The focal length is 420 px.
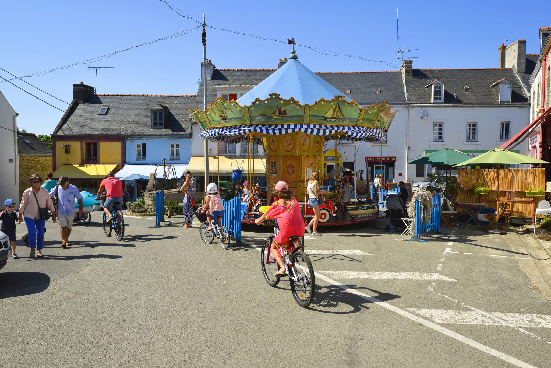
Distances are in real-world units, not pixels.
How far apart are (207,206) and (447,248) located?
18.4 feet

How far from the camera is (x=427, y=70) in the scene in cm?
3294

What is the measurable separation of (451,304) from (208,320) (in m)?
3.21

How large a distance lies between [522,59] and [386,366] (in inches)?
1393

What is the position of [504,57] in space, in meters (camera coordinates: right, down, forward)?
(18.85, -10.38, 34.25)

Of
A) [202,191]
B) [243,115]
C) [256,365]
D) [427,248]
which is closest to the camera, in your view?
[256,365]

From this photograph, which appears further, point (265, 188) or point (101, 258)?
point (265, 188)

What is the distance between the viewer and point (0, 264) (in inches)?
257

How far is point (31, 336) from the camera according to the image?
176 inches

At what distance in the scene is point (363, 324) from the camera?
15.8 ft

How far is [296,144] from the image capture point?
14945 millimetres

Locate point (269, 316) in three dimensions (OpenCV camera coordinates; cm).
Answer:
(-7, 161, 507)

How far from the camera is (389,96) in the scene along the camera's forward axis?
30906 mm

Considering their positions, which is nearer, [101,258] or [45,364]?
[45,364]

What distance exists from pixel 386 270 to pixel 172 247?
4.91 m

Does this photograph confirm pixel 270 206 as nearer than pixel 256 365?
No

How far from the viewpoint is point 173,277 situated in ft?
22.7

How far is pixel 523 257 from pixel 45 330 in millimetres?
8708

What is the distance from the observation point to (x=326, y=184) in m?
16.3

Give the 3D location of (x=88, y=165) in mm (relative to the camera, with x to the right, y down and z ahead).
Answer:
(-13830, -1372, 30766)

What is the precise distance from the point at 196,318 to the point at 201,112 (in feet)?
34.7

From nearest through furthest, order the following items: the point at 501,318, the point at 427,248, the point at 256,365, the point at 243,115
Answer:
the point at 256,365
the point at 501,318
the point at 427,248
the point at 243,115

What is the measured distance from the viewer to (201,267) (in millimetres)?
7547
